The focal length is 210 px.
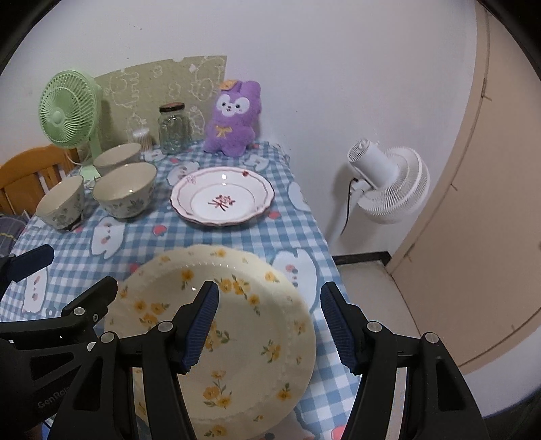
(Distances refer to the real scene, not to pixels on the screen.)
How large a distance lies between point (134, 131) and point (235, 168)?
1.209ft

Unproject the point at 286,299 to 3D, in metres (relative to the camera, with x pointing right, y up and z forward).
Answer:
(0.018, -0.067, 0.204)

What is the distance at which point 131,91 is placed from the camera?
0.414 m

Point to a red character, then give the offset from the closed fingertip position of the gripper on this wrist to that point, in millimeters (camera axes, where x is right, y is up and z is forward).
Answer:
(221, 198), offset (-87, 99, 241)

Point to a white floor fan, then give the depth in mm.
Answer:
(389,183), 555 mm

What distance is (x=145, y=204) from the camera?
299 millimetres

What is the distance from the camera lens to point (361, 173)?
573 mm

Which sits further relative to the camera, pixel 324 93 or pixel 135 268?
pixel 324 93

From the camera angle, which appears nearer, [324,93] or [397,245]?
[324,93]

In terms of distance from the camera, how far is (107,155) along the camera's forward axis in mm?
371

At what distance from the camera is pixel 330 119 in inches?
23.75

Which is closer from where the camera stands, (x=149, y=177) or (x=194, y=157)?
(x=149, y=177)

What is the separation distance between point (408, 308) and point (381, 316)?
0.760 feet

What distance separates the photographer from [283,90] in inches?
20.41

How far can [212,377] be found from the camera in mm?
162

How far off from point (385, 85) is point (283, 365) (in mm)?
828

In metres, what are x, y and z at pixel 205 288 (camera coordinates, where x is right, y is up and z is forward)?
(-0.034, -0.030, 0.105)

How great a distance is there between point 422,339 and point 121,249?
0.356 m

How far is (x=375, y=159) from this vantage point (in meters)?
0.521
